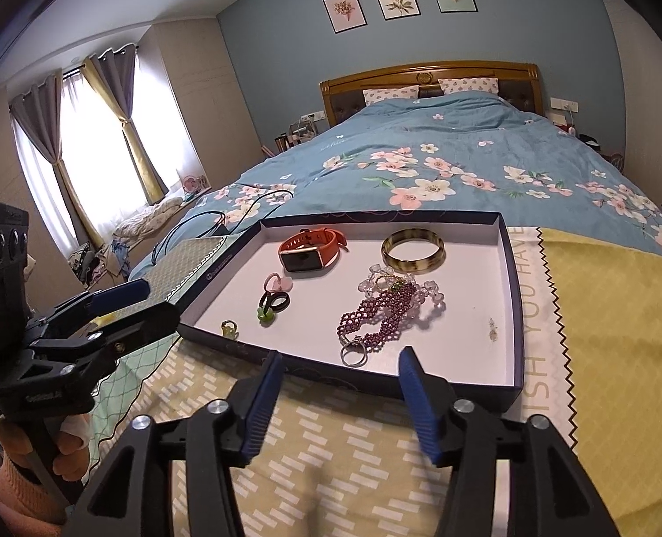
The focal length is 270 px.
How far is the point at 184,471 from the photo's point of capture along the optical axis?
131 mm

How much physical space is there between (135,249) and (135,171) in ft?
2.834

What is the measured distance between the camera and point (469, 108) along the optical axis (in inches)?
52.23

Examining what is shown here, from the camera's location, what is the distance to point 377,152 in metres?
0.770

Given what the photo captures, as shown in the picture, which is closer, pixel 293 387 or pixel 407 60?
pixel 293 387

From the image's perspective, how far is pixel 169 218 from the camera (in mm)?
1966

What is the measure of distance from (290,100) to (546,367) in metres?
2.854

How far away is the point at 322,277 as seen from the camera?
0.268m

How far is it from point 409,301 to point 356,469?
0.402 feet

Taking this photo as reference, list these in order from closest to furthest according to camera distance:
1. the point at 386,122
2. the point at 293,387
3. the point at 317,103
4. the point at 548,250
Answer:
the point at 293,387 < the point at 548,250 < the point at 386,122 < the point at 317,103

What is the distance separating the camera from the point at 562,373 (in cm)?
11.8

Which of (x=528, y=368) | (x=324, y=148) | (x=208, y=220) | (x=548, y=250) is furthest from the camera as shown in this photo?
(x=324, y=148)

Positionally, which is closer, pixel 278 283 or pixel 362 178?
pixel 278 283

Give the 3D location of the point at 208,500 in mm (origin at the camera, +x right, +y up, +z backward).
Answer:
(-27, -49, -37)

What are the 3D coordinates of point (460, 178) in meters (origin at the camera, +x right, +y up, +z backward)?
(0.300, 0.217, -0.561)

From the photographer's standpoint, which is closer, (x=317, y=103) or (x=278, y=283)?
(x=278, y=283)

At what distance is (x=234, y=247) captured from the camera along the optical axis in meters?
0.326

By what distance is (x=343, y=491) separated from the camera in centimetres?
11.0

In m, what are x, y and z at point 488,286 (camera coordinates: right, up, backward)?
(0.131, -0.013, -0.199)

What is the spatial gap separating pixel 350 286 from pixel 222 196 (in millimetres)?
990

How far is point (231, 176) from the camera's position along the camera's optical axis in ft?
8.265

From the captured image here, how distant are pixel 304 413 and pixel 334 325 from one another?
0.077 metres

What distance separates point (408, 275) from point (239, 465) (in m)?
0.201
